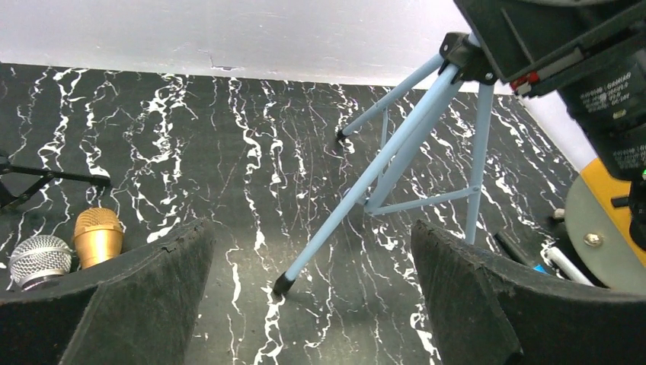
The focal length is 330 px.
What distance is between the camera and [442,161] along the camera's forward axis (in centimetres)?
63.6

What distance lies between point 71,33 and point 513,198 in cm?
82.8

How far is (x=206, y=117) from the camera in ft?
1.834

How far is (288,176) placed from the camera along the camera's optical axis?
522 millimetres

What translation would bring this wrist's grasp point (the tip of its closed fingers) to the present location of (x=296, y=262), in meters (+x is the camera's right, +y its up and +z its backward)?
(-0.021, -0.070, -0.225)

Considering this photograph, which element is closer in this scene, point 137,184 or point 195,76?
point 137,184

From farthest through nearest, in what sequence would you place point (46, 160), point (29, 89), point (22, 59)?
point (22, 59)
point (29, 89)
point (46, 160)

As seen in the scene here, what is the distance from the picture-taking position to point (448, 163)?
0.635 metres

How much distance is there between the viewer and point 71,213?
15.97 inches

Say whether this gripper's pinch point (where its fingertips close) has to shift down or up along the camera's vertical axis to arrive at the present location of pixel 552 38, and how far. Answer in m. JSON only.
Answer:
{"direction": "up", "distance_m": 0.126}

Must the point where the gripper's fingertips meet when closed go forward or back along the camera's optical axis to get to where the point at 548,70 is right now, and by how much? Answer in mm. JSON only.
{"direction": "forward", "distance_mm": 96}

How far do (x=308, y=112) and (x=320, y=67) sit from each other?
13.0 cm

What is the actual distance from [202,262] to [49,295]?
7.4 centimetres

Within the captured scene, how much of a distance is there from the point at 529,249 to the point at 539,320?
1.917ft

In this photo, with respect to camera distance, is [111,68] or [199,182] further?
[111,68]

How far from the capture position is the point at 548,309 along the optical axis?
0.202 feet

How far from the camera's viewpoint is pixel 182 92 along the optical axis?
0.583 m

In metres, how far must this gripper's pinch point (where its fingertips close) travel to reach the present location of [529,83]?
0.222

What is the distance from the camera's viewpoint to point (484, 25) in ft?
0.840

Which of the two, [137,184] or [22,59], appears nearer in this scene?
[137,184]

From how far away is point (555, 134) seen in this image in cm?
80.2

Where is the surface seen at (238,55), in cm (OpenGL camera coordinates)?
(-15.1, 25.2, -63.4)

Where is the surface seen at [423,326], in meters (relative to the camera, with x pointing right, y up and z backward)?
(0.139, -0.183, -0.425)

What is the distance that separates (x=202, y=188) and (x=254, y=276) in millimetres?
151

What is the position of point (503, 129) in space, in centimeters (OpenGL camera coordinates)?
(43.2, 13.0, -75.6)

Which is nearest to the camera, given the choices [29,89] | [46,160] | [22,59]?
[46,160]

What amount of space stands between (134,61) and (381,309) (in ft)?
1.930
